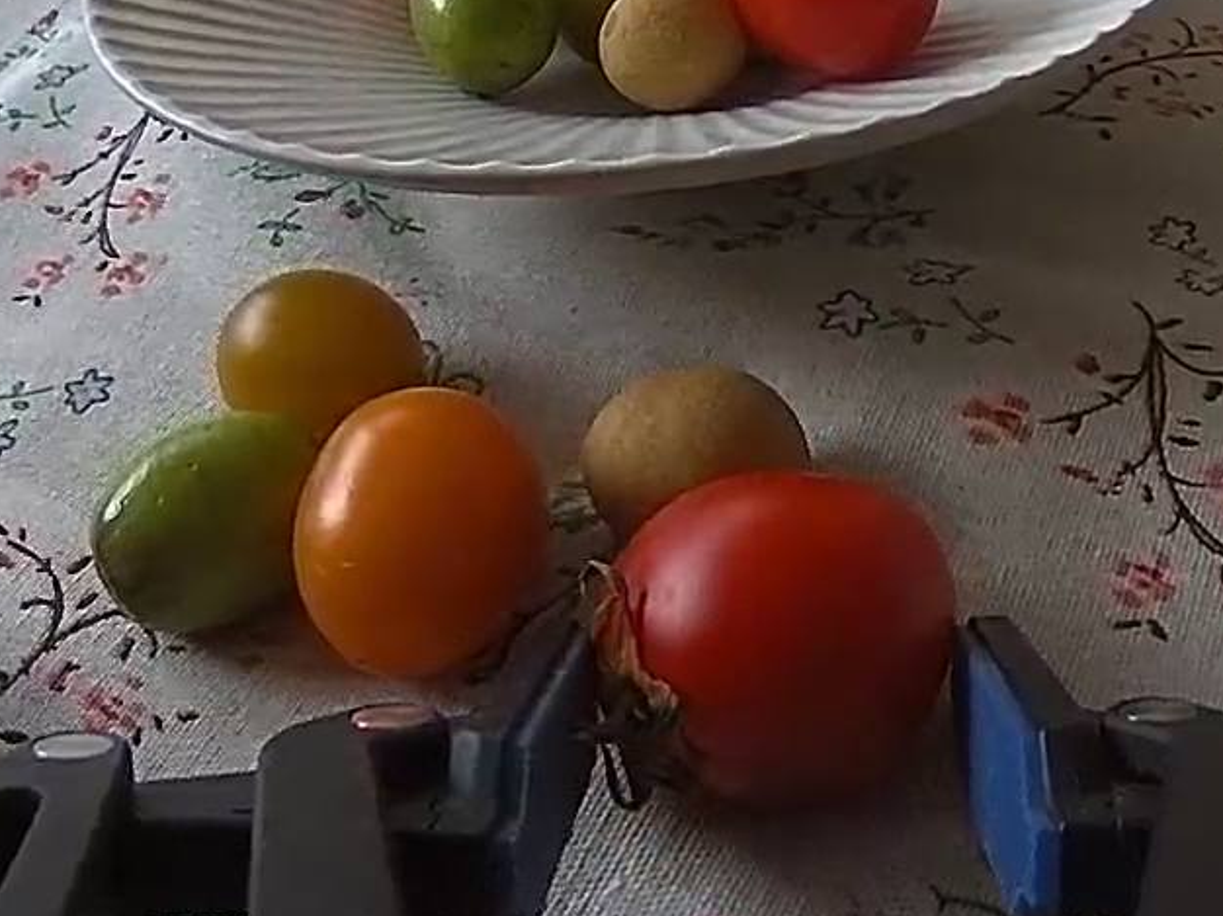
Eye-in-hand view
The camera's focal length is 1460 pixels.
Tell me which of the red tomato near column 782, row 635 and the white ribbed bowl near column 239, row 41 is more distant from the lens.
The white ribbed bowl.
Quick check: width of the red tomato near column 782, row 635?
Approximately 3.0 centimeters.
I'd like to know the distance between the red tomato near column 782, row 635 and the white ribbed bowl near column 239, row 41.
Approximately 17.0 centimeters.
